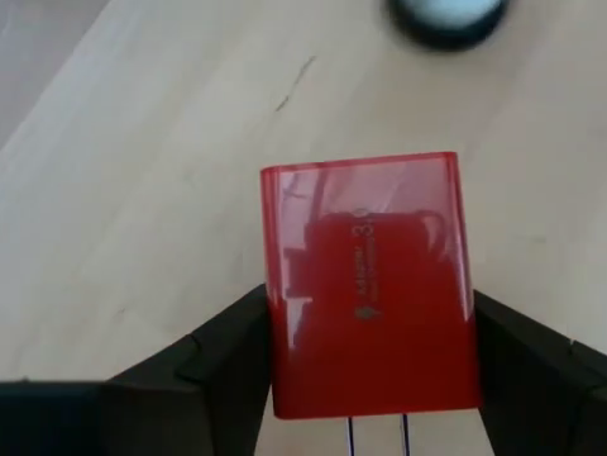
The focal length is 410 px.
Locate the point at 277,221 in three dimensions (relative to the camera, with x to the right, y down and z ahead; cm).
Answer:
(-0.6, -0.2, 9.1)

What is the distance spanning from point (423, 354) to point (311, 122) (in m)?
0.093

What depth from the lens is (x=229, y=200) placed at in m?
0.146

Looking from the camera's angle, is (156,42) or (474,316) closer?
(474,316)

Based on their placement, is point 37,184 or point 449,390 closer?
point 449,390

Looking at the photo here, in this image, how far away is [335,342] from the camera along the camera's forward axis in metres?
0.087

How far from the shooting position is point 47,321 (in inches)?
5.61

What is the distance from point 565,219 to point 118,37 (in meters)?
0.176

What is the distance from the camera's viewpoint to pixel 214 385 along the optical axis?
2.44 inches

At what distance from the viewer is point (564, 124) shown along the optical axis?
5.71 inches

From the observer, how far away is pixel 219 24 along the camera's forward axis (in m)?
0.153

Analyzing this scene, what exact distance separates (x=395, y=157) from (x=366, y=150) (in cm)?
5.8

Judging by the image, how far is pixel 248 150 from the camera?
148 millimetres

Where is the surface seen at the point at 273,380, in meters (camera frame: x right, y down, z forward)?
(-0.006, 0.033, 0.090)

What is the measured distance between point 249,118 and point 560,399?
125 millimetres

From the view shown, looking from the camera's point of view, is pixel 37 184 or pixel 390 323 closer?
pixel 390 323

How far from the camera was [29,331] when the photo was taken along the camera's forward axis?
0.467 feet
